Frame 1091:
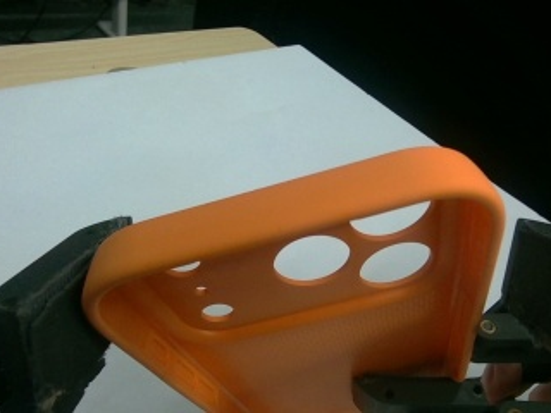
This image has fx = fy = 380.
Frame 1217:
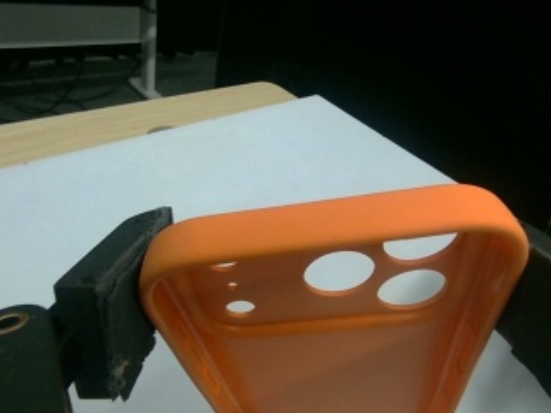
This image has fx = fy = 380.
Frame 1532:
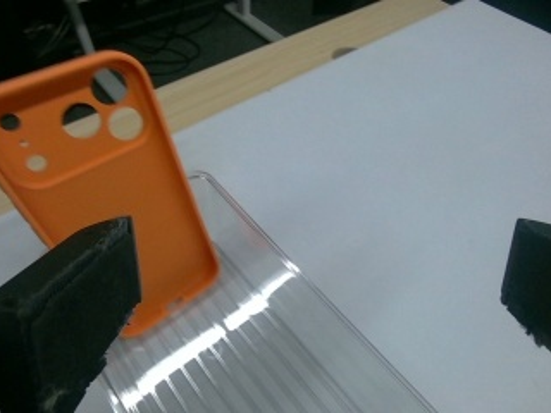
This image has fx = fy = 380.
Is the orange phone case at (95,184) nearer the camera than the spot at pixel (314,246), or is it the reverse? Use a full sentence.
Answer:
For the orange phone case at (95,184) versus the spot at pixel (314,246), closer to the camera is the orange phone case at (95,184).
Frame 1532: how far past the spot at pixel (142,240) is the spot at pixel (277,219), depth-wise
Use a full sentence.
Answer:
The spot at pixel (277,219) sits deeper in the scene than the spot at pixel (142,240), by 79 millimetres.
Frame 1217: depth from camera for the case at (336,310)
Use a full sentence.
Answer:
The z-distance from the camera to the case at (336,310) is 88 millimetres.
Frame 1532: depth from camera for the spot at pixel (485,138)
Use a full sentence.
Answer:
The spot at pixel (485,138) is at a depth of 365 millimetres.
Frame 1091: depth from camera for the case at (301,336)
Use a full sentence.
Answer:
The distance between the lens and the case at (301,336) is 99 millimetres.
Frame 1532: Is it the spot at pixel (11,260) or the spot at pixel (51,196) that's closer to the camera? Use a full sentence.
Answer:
Of the spot at pixel (11,260) and the spot at pixel (51,196), the lower depth value goes to the spot at pixel (51,196).
